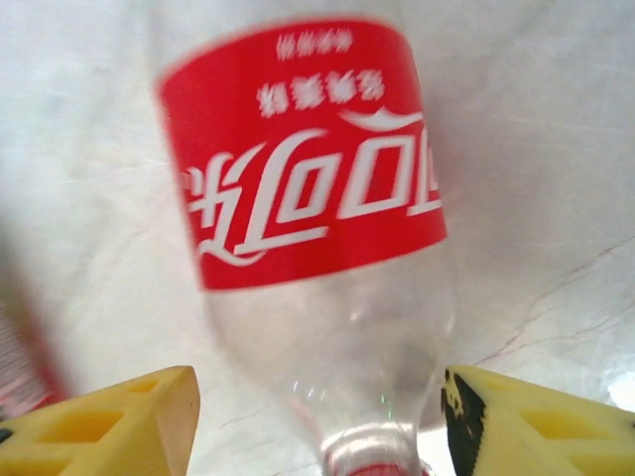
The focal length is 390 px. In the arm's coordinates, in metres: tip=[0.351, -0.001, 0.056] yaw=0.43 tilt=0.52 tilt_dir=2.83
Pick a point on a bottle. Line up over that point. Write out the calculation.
Bottle: at (294, 119)
Going straight down, the gripper lands at: (319, 386)
Error right in the picture ≈ 0.001 m
Error up in the picture ≈ 0.060 m
Picture right, in the arm's axes = (cos(yaw), sin(yaw)) = (cos(0.43), sin(0.43)) = (0.909, 0.417)
Picture up, in the arm's axes = (-sin(yaw), cos(yaw)) = (-0.417, 0.909)
Move = error right * picture right + error up * picture up = 0.001 * (0.909, 0.417) + 0.060 * (-0.417, 0.909) = (-0.024, 0.055) m
New position = tip + move = (0.351, -0.001) + (-0.024, 0.055) = (0.327, 0.054) m
Distance to move = sqrt((-0.024)^2 + 0.055^2) = 0.060 m
Lined up to begin with (within 0.02 m)? 0.060 >= 0.02, so no
